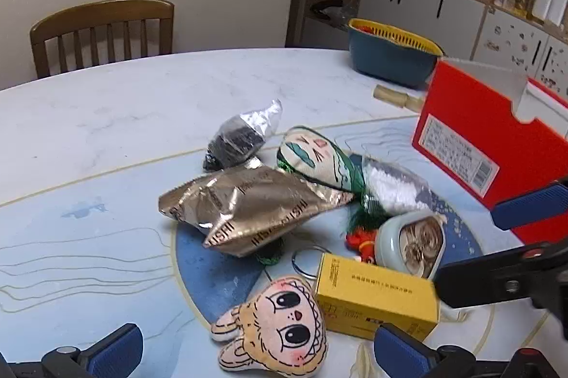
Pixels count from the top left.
Input: Compute the depth of the gold foil pouch in camera coordinates.
Output: 20.8 cm.
Input: Hey, how wide's the plush face charm?
Output: 4.3 cm.
Input: Hey, which is nearer the camera, the plush face charm or the green-haired plush?
Output: The plush face charm.
